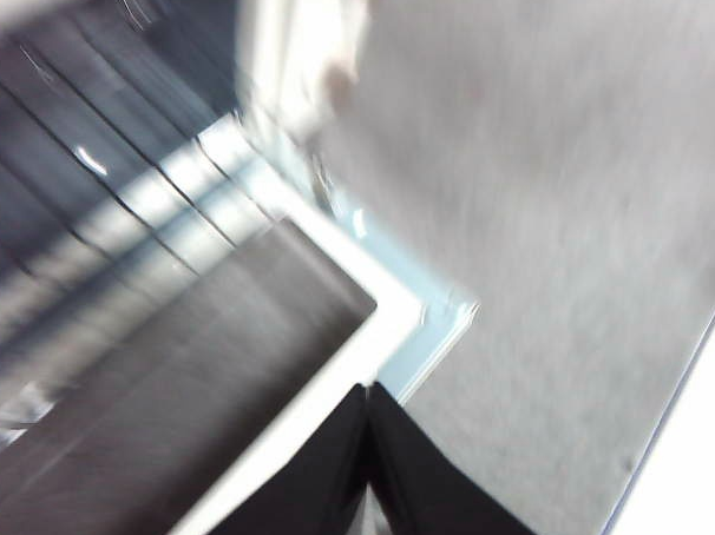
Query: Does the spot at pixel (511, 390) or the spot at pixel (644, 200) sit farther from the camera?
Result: the spot at pixel (644, 200)
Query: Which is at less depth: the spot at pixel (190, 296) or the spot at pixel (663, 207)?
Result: the spot at pixel (190, 296)
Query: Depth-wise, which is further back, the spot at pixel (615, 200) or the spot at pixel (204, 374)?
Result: the spot at pixel (615, 200)
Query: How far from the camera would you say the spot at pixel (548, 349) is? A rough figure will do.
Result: 37 cm
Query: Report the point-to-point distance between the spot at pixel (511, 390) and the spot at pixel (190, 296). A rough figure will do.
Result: 21 cm
